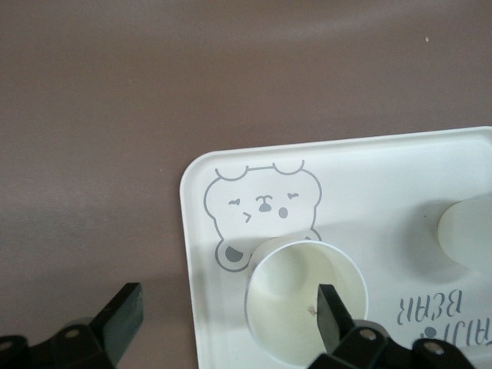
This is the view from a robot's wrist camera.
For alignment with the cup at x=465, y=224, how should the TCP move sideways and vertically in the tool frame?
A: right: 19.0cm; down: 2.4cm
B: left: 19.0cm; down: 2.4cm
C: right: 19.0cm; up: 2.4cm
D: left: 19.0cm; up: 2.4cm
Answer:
C
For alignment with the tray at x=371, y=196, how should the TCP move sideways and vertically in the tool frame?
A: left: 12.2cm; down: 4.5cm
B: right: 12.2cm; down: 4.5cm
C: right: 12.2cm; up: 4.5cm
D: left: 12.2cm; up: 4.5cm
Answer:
C
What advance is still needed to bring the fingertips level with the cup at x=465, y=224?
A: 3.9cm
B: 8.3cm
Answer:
B
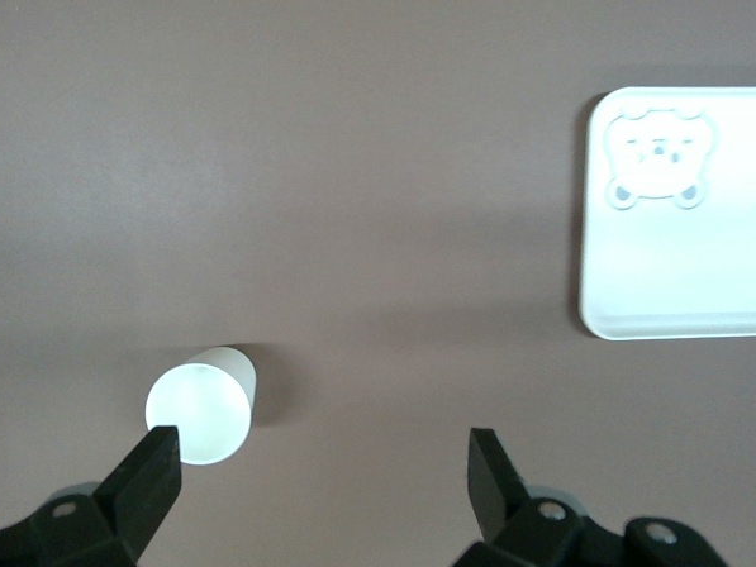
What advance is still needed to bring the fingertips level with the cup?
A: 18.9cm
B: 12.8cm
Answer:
A
